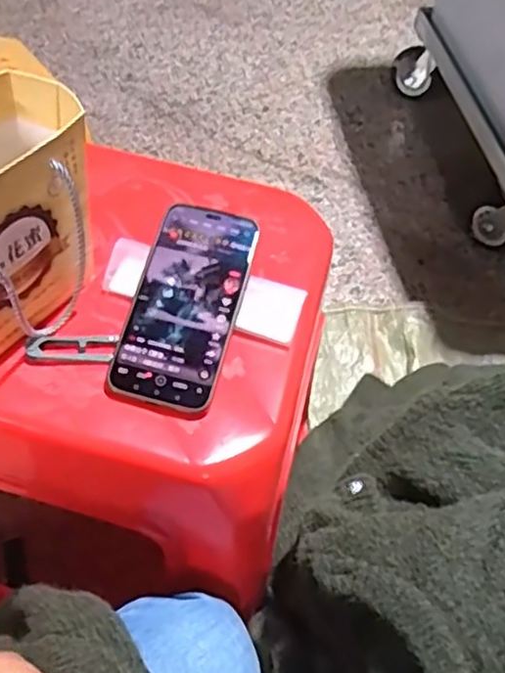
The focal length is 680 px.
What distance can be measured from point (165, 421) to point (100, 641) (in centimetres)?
14.9

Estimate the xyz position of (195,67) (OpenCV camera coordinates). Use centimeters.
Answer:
(-13.0, -58.7, 150.7)

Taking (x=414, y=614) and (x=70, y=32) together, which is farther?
(x=70, y=32)

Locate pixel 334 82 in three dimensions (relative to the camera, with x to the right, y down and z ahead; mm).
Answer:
(173, -552, 1528)

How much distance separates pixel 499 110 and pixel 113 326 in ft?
3.03

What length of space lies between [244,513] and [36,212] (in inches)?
9.50

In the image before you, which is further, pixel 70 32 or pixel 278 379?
pixel 70 32

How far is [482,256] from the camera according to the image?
1.28 m

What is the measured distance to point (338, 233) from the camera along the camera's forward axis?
127.3 cm

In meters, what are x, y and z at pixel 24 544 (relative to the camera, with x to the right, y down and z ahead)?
(-0.300, 0.273, 0.857)

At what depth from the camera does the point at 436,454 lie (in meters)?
0.62

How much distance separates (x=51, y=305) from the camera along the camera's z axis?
0.49m

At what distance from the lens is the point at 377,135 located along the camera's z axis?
57.23 inches

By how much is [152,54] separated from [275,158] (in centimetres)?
40.1

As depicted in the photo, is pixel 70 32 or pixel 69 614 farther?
pixel 70 32

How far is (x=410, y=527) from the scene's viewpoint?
546 millimetres

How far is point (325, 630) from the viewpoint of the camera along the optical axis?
0.58 meters

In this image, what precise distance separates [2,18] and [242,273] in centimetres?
132.9

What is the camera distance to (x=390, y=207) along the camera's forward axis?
1330mm

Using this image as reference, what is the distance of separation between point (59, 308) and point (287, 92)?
1.13 metres

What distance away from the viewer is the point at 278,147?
54.58 inches
